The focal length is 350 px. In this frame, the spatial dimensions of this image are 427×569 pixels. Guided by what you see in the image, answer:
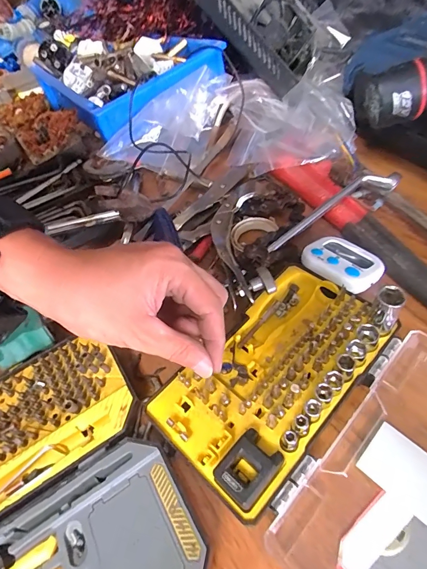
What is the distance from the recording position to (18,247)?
0.653ft

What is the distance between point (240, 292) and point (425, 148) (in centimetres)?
26.1

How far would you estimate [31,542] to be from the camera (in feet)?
0.73

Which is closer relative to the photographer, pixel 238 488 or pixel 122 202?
pixel 238 488

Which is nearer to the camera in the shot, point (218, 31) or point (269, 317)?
point (269, 317)

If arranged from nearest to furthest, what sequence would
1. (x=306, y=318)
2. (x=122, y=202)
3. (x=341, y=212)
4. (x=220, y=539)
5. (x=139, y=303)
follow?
(x=139, y=303) < (x=220, y=539) < (x=306, y=318) < (x=122, y=202) < (x=341, y=212)

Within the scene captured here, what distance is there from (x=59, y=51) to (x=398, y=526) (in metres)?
0.73

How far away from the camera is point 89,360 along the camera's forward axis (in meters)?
0.29

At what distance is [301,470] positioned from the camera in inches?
8.73

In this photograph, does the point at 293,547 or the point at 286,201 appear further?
the point at 286,201

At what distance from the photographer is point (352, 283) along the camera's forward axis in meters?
0.30

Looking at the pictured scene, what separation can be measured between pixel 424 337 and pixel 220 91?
41.8 cm

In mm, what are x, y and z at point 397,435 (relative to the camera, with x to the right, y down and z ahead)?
(130, 106, 245)

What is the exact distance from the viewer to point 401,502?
223 millimetres

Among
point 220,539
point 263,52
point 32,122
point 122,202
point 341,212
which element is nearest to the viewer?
point 220,539

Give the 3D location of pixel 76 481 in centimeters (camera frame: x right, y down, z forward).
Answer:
(-9.5, 13.6, 24.1)

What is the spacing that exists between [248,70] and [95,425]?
1.676ft

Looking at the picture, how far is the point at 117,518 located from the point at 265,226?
297 mm

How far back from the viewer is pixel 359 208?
14.78 inches

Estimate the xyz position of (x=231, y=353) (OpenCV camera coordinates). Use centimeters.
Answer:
(1.5, 5.8, 28.9)

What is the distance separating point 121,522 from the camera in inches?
8.92

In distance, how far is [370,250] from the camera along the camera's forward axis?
338mm

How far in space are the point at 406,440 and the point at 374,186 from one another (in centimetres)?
25.7
